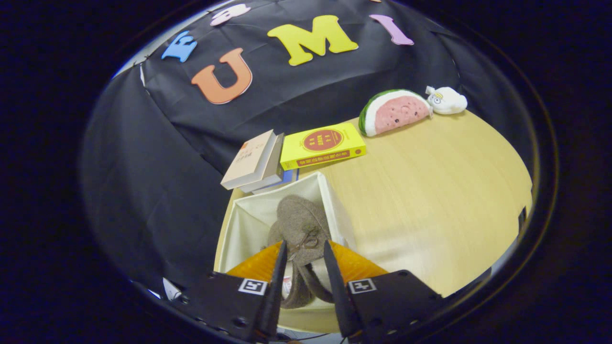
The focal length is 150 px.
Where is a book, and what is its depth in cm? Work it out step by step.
Position in the image: (328, 144)
Opposite edges: (281, 153), (361, 137)
Span in pixels = √((361 - 281)² + (153 - 137)²) = 82 px
True span ≈ 27.1 cm
Depth = focal length × true span / span in pixels = 150 × 27.1 / 82 = 49.6 cm
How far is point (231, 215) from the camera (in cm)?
26.8
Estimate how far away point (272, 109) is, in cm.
70.5
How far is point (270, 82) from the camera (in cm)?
59.9
